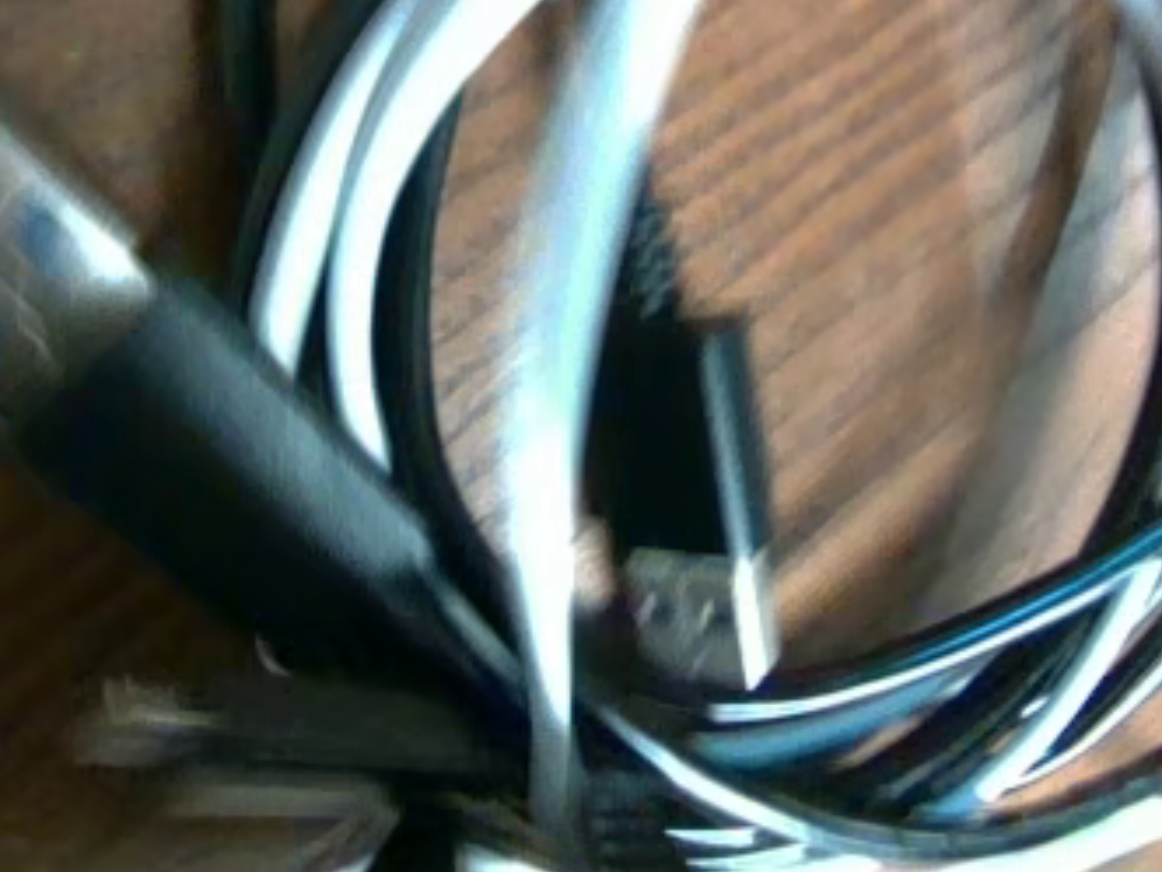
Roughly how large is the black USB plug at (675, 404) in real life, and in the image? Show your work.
True span: about 4.1 cm
Opposite edges: (664, 214), (692, 679)
Apparent span = sqrt((692 - 664)^2 + (679 - 214)^2) = 466 px
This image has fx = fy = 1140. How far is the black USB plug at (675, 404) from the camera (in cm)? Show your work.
Depth = focal length * true span / apparent span = 1140 * 4.1 / 466 = 10.0 cm
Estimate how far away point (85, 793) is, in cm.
8.6
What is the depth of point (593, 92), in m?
0.091
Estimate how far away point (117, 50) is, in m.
0.078
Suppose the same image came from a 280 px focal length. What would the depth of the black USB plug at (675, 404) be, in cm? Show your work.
Depth = focal length * true span / apparent span = 280 * 4.1 / 466 = 2.5 cm
